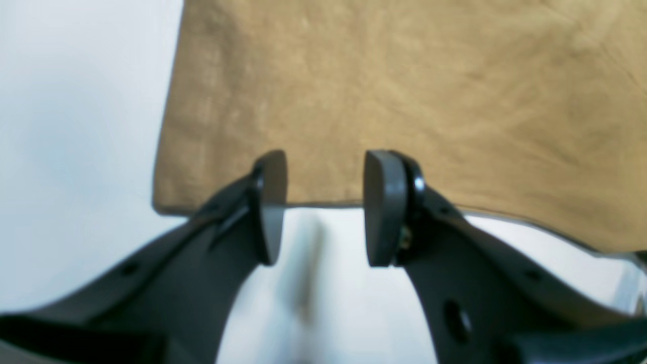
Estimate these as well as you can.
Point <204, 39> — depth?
5.6 in.

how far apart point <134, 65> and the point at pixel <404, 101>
5.9 in.

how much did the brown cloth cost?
can't tell from the photo

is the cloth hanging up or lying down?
lying down on the white surface

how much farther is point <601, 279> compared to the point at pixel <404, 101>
2.0 in.

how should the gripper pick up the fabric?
pinch it gently by an edge

